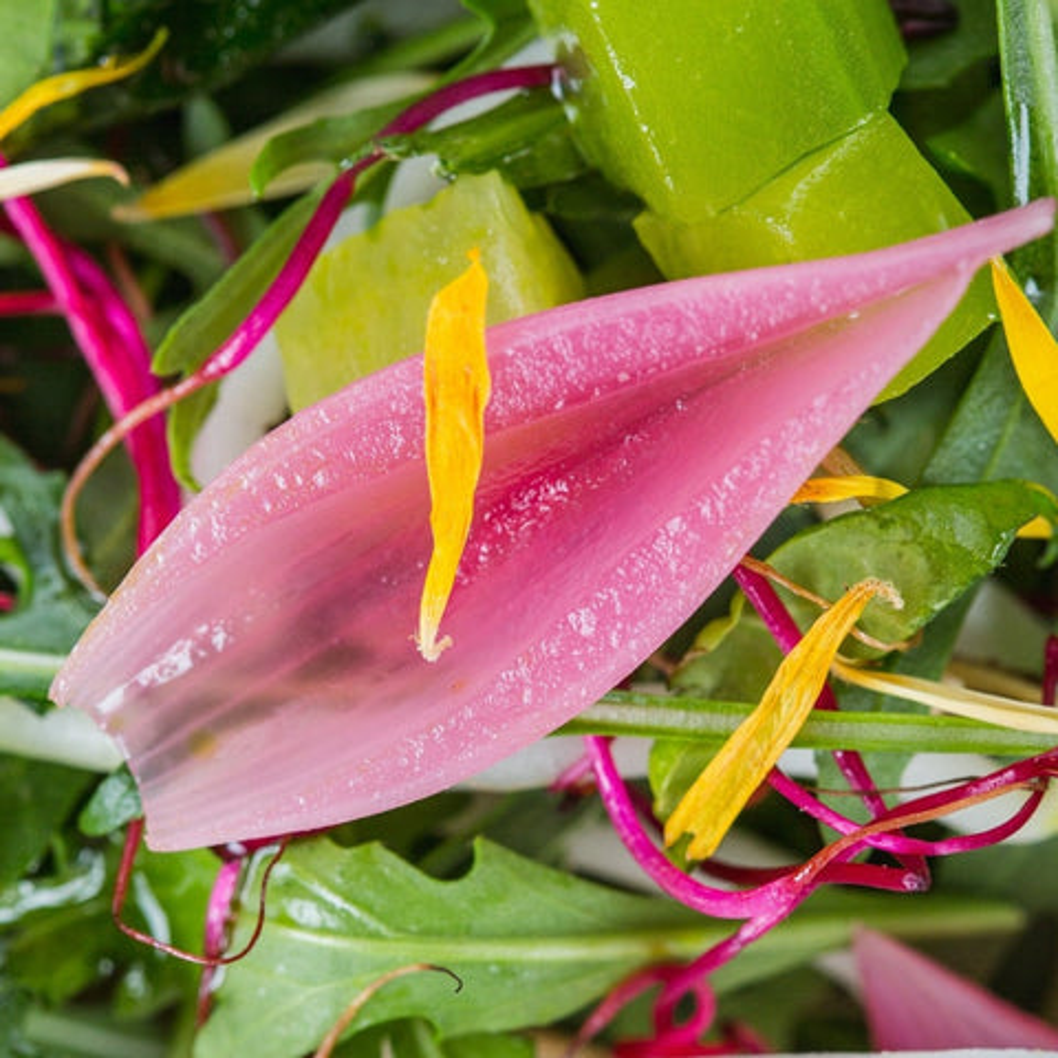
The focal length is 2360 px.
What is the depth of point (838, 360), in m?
0.086
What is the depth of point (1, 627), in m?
0.104
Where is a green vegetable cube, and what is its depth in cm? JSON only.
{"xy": [408, 276], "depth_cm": 9.8}
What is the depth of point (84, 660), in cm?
9.4
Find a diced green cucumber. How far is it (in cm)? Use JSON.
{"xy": [834, 225], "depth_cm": 9.2}
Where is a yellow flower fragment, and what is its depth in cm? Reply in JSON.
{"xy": [452, 435], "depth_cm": 8.4}
